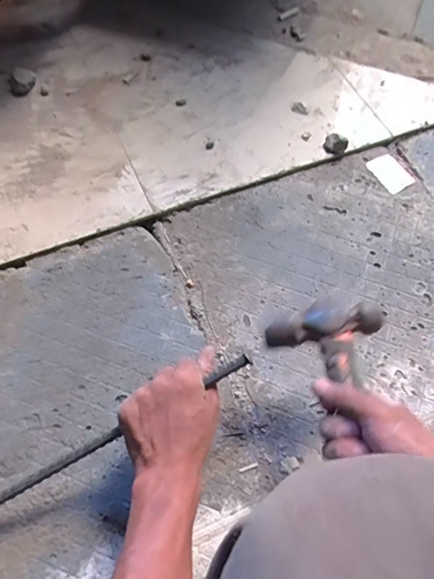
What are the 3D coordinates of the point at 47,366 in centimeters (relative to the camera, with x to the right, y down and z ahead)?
(-19.9, 9.0, 55.8)

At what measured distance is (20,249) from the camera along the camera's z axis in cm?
62.6

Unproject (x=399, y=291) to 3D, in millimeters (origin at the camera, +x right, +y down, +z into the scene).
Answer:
(238, 3, 619)

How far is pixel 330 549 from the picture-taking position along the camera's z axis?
0.351 ft

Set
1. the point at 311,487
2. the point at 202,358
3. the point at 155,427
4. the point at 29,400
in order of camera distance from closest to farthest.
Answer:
the point at 311,487 → the point at 155,427 → the point at 202,358 → the point at 29,400

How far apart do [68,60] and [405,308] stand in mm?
670

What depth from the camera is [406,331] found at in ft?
1.952

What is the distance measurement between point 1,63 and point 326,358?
2.389ft

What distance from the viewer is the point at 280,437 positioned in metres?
0.528

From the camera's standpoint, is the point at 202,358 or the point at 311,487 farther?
the point at 202,358

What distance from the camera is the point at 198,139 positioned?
0.728 meters

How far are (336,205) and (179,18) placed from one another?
0.503m

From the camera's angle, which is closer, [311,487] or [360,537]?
[360,537]

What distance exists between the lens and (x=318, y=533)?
0.112 metres

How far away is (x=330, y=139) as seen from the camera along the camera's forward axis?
728 mm

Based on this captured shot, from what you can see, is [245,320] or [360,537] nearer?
[360,537]

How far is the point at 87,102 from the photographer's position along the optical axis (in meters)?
0.757

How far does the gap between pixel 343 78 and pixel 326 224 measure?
1.005 ft

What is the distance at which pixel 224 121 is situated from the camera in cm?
74.4

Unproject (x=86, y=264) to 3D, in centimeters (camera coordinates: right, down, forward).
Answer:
(-17.2, -3.3, 62.7)

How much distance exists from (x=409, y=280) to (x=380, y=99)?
1.085 ft

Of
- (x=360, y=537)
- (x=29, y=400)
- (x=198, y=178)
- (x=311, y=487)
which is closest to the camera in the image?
(x=360, y=537)

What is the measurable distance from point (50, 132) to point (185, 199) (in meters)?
0.241
